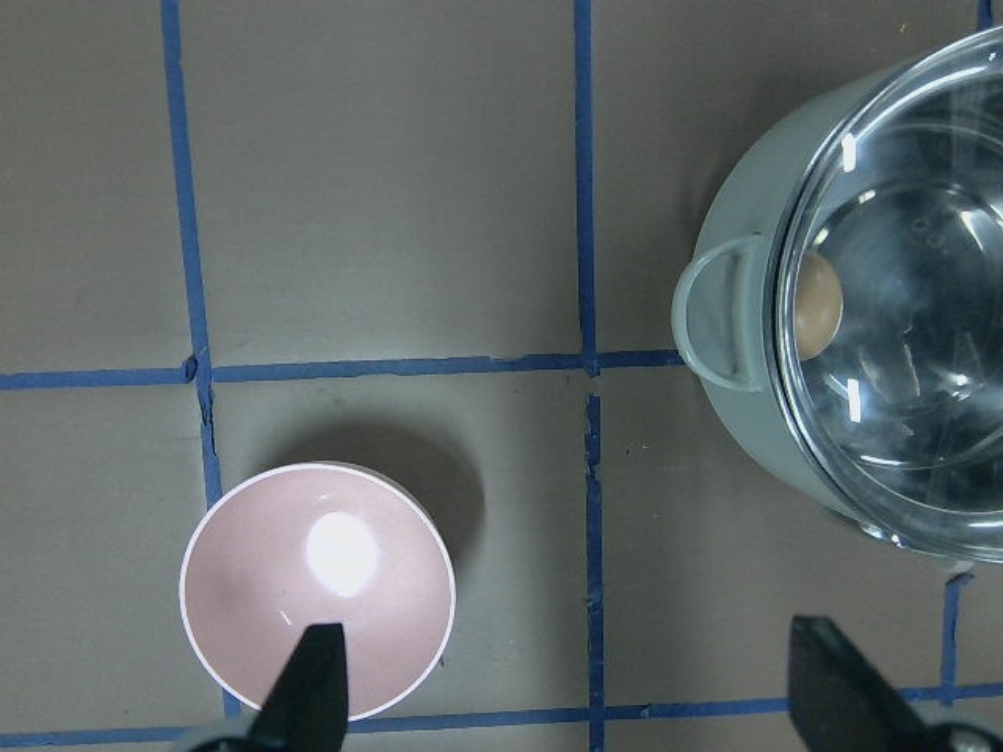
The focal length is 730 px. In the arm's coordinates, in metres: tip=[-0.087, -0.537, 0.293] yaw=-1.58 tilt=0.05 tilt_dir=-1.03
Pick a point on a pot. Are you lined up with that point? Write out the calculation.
Pot: pixel (837, 306)
Where the gripper would land: (509, 428)
Error right in the picture ≈ 0.172 m
Error up in the picture ≈ 0.072 m
Picture right, in the arm's axes = (cos(yaw), sin(yaw)) = (cos(-1.58), sin(-1.58)) = (-0.009, -1.000)
Picture up, in the arm's axes = (-sin(yaw), cos(yaw)) = (1.000, -0.009)
Move = error right * picture right + error up * picture up = 0.172 * (-0.009, -1.000) + 0.072 * (1.000, -0.009) = (0.070, -0.173) m
New position = tip + move = (-0.087, -0.537) + (0.070, -0.173) = (-0.017, -0.710) m
Distance to move = sqrt(0.070^2 + (-0.173)^2) = 0.187 m
Lined up (within 0.02 m)? 0.187 >= 0.02, so no
